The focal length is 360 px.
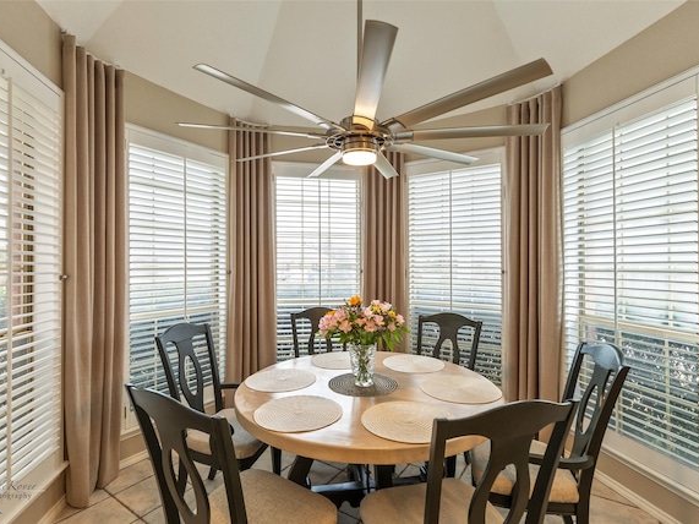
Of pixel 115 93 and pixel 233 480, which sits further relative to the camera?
pixel 115 93

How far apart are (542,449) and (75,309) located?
268 cm

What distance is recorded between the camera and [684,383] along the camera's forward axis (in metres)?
2.03

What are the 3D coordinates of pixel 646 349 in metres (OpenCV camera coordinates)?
(1.75, 0.52, 2.22)

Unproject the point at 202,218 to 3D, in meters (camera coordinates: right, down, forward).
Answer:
(-1.25, -0.37, 3.05)

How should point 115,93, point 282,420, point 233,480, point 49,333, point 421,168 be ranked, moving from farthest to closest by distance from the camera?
1. point 421,168
2. point 115,93
3. point 49,333
4. point 282,420
5. point 233,480

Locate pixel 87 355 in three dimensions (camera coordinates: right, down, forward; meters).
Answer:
(-1.59, 0.57, 2.14)

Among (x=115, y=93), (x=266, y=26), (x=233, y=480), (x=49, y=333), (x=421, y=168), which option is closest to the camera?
(x=233, y=480)

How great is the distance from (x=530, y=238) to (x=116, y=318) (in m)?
3.05

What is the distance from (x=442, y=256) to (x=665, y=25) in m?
2.06

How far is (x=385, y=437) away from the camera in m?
1.40

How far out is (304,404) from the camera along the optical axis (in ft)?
5.55

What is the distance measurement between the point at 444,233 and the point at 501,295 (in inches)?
29.2

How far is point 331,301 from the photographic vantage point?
365 cm

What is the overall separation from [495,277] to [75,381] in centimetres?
313

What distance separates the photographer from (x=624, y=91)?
234 centimetres

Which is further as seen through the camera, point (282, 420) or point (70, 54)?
point (70, 54)

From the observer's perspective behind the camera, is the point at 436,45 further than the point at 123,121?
Yes

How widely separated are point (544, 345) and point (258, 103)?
310 cm

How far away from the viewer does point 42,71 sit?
6.22ft

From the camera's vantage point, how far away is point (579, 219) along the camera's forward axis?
2661mm

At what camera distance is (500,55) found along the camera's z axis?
9.56 feet

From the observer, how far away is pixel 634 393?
2273mm
